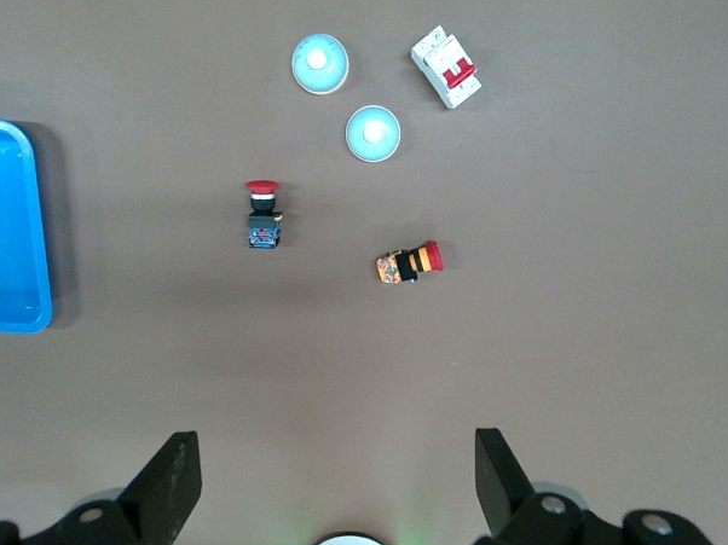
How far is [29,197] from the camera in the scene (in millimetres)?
548

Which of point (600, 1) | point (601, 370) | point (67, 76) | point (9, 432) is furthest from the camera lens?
point (9, 432)

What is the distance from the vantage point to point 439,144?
552 mm

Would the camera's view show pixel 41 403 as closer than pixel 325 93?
No

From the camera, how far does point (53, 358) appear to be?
64.1cm

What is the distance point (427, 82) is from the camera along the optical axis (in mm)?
533

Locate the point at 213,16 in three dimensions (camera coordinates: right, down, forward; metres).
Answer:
(-0.169, -0.288, 0.520)

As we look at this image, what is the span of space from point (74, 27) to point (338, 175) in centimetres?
34.1

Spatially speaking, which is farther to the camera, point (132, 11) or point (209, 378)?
point (209, 378)

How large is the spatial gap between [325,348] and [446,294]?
17.5 cm

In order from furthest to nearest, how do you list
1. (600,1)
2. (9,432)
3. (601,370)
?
(9,432) > (601,370) > (600,1)

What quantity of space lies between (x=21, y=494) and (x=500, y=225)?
2.615 feet

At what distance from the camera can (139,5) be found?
1.703 feet

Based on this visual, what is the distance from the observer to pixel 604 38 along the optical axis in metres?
0.51

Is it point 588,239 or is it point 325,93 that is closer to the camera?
point 325,93

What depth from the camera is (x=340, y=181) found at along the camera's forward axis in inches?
22.31

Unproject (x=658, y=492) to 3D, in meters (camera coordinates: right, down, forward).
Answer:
(0.428, 0.320, 0.674)

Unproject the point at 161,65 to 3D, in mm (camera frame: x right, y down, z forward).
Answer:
(-234, -239, 535)

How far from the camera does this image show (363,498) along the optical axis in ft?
2.26

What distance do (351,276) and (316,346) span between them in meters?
0.11

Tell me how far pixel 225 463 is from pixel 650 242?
2.126 ft

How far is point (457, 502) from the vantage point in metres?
0.69

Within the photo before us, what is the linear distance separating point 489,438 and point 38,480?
31.74 inches
